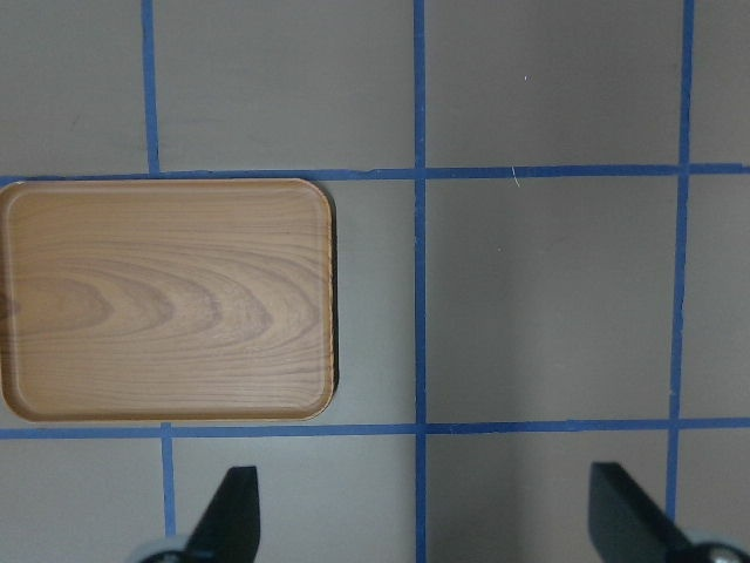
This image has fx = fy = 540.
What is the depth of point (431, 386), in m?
0.517
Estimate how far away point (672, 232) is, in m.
0.505
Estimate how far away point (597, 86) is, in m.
0.493
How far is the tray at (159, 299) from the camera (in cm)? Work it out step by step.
Real span ≈ 22.4 cm
Edges: (166, 180), (168, 419)
Apparent span = sqrt((168 - 166)^2 + (419 - 180)^2) = 239 px
Distance from the camera = focal length * real span / apparent span = 540 * 22.4 / 239 = 50.6 cm
